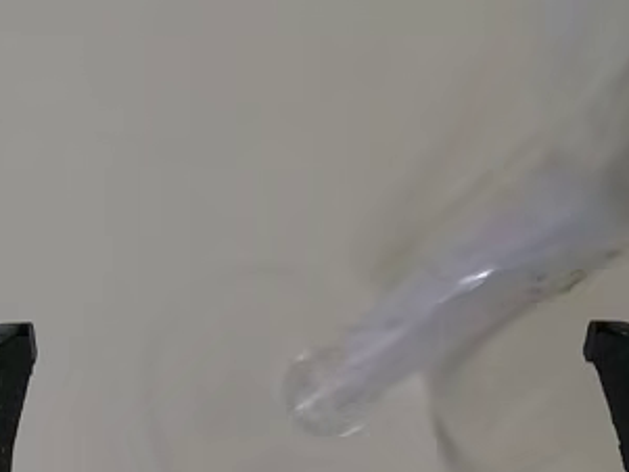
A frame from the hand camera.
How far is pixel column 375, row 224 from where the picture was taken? Maybe 207 millimetres.
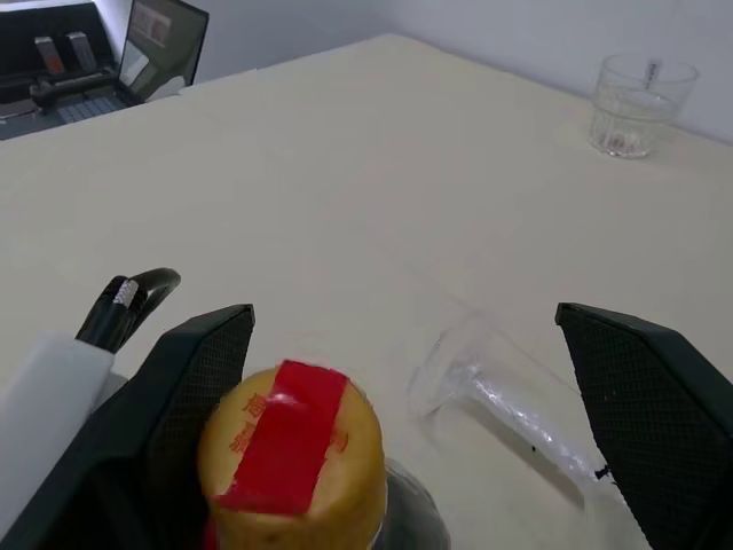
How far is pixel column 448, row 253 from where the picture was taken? Maybe 353 millimetres.
